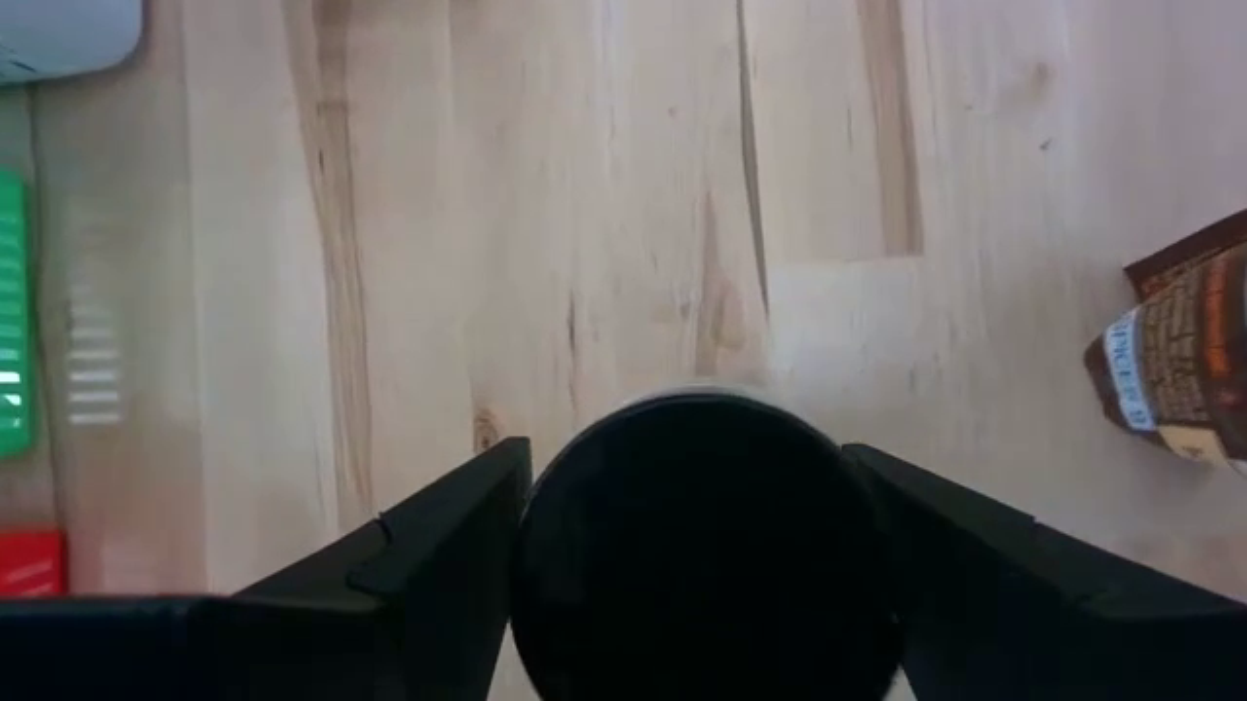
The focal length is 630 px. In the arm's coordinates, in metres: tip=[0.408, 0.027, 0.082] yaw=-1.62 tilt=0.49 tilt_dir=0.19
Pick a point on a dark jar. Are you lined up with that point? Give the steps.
Dark jar: pixel (702, 536)
Where the gripper would land: (687, 466)
Gap right in the image ≈ 0.003 m
Gap up in the image ≈ -0.006 m
Image right, in the arm's axes = (cos(yaw), sin(yaw)) = (cos(-1.62), sin(-1.62)) = (-0.049, -0.999)
Image up, in the arm's axes = (-sin(yaw), cos(yaw)) = (0.999, -0.049)
Move = gap right × image right + gap up × image up = 0.003 × (-0.049, -0.999) + (-0.006) × (0.999, -0.049) = (-0.006, -0.003) m
Goal = tip + move = (0.408, 0.027) + (-0.006, -0.003) = (0.402, 0.024) m
Length of the move = √((-0.006)² + (-0.003)²) = 0.007 m
Lined up (within 0.02 m)? 0.007 < 0.02, so yes
